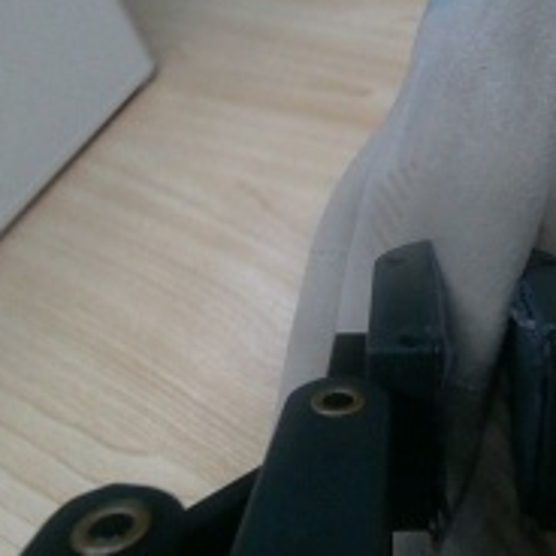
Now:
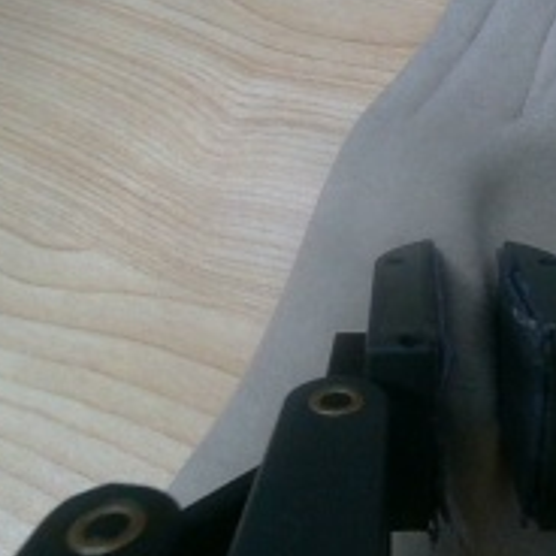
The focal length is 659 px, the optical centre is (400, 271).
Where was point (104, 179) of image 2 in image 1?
[168, 386]
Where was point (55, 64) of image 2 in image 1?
[124, 270]
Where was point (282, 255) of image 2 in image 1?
hidden
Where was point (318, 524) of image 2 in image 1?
on the gripper
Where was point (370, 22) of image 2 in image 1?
hidden
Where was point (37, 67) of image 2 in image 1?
[107, 273]
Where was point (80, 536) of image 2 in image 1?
on the gripper
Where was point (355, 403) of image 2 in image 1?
on the gripper
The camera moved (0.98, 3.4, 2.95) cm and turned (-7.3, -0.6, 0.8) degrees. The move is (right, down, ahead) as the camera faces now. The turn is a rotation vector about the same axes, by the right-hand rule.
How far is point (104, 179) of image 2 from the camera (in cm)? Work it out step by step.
In image 1: (168, 386)
Lens distortion: small
Corrected for the turn = (168, 386) rotated by (7.3, 0.6, -0.8) degrees = (180, 304)
Shift in y = 304 - 179 = 125 px
Pixels from centre = 304 - 271 = 33 px
Depth = (focal length × move down - pixels from centre × move ahead) / shift = (659 × 3.4 - 33 × 2.95) / 125 = (2240.6 - 97.35) / 125 = 2143.25 / 125 = 17.1 cm
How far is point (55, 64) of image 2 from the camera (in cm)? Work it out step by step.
In image 1: (124, 270)
Lens distortion: small
Corrected for the turn = (124, 270) rotated by (7.3, 0.6, -0.8) degrees = (129, 190)
Shift in y = 190 - 64 = 126 px
Pixels from centre = 190 - 271 = -81 px
Depth = (focal length × move down - pixels from centre × move ahead) / shift = (659 × 3.4 - (-81) × 2.95) / 126 = (2240.6 - (-238.95)) / 126 = 2479.55 / 126 = 19.7 cm
